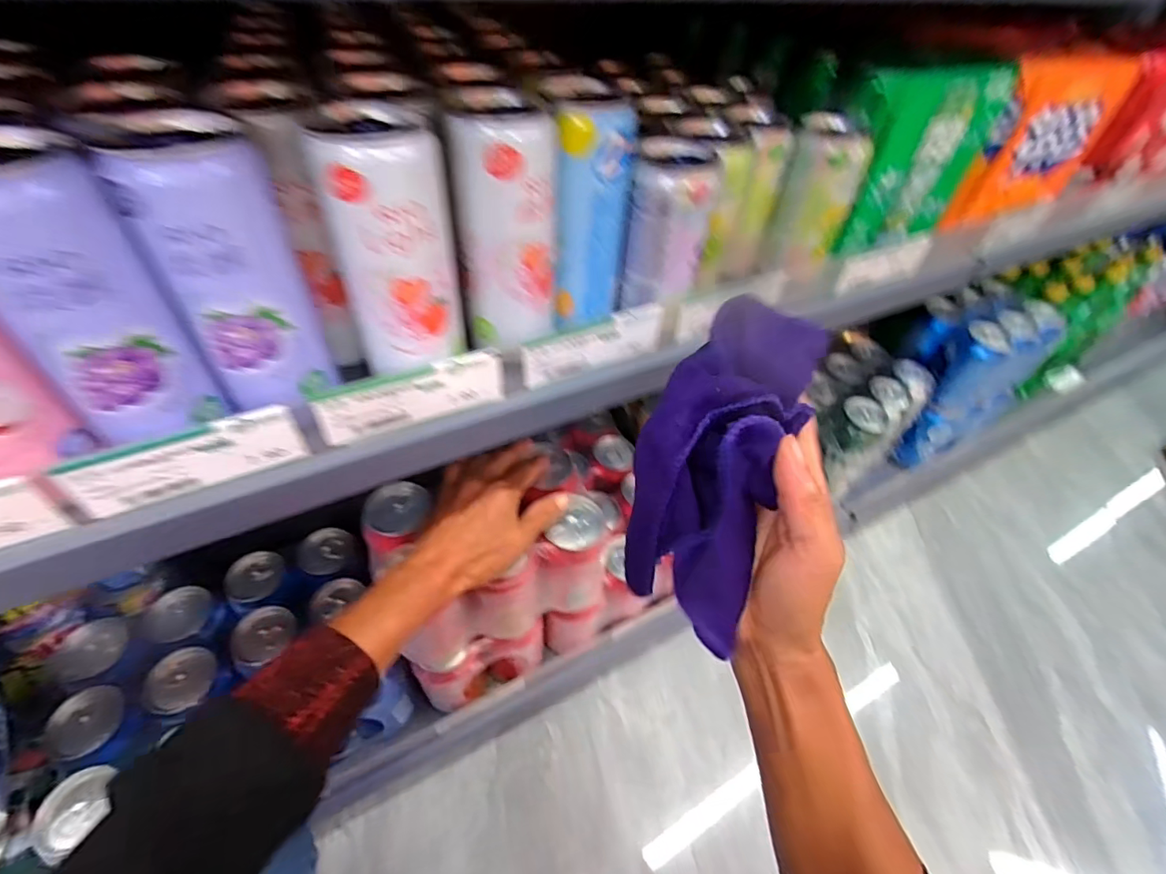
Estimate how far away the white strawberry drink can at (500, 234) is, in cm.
29.8
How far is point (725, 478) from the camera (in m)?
0.259
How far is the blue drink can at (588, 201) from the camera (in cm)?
32.8
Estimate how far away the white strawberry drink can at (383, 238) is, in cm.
26.8
